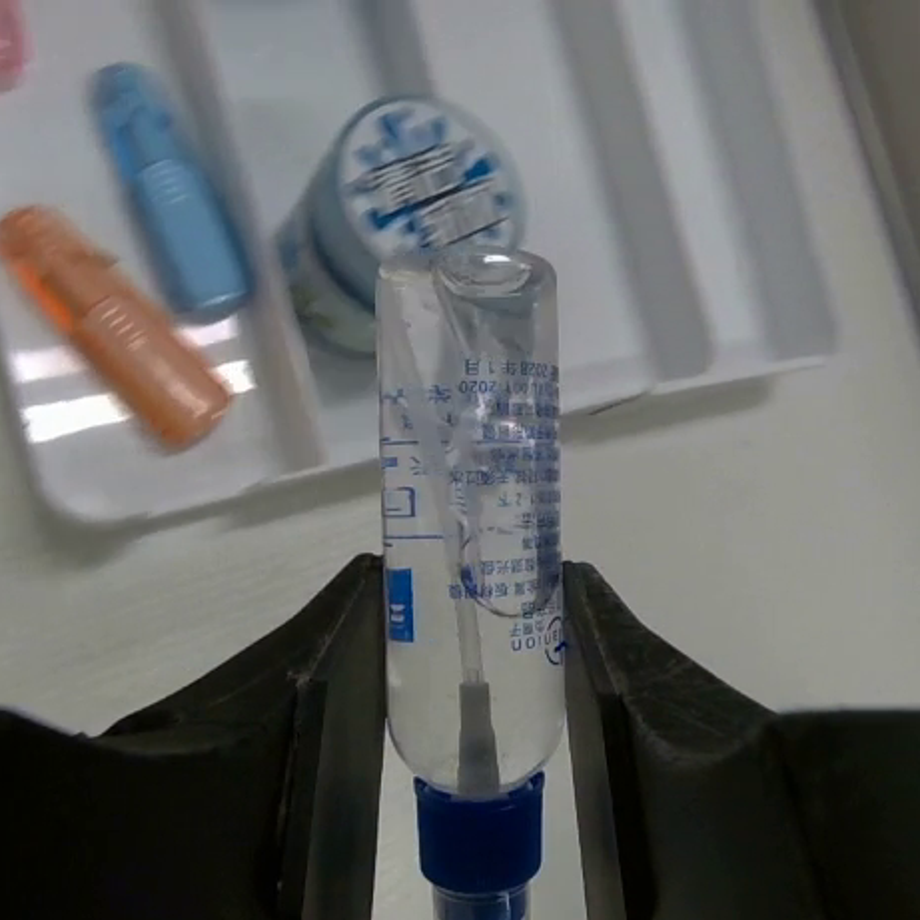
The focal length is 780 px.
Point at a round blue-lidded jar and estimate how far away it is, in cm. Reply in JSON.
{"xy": [414, 178], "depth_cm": 23.5}
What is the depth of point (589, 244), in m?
0.360
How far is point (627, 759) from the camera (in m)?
0.072
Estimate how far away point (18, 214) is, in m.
0.234
